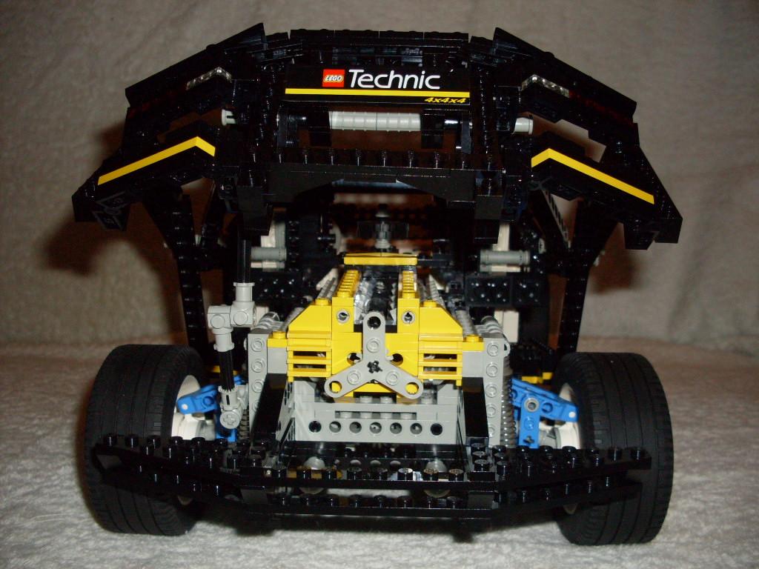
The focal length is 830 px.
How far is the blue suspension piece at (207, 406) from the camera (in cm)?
36.3
